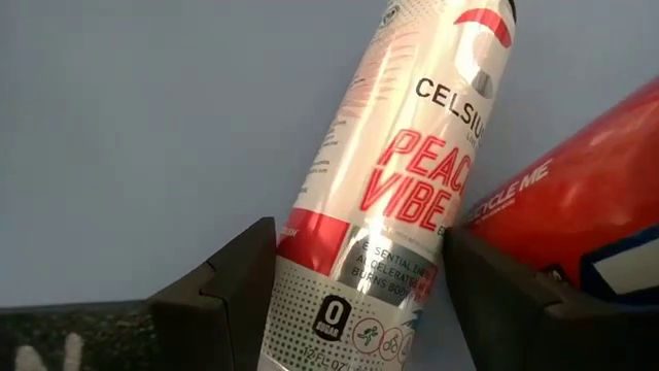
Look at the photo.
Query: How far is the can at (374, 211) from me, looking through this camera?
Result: 9.5 cm
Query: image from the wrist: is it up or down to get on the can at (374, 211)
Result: up
